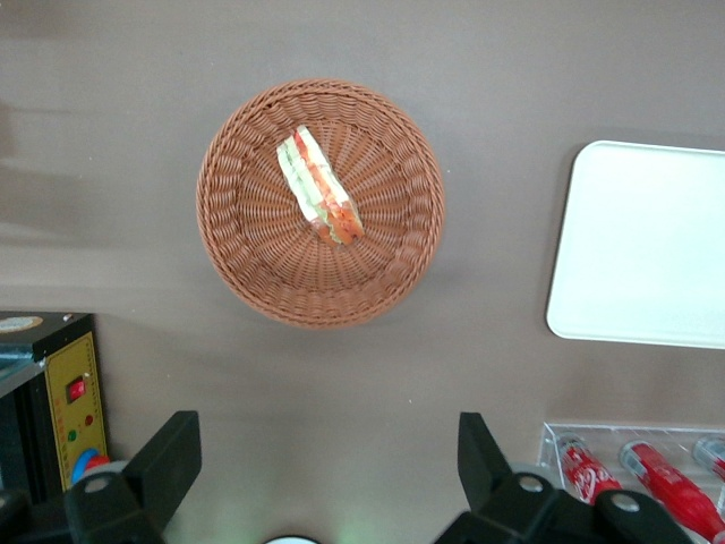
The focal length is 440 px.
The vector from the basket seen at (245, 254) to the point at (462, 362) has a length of 334 mm.
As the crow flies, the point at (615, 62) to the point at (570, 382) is 428 mm.
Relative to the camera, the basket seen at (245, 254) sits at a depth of 558 mm.
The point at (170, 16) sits 516 mm from the camera.
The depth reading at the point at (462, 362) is 624 mm.
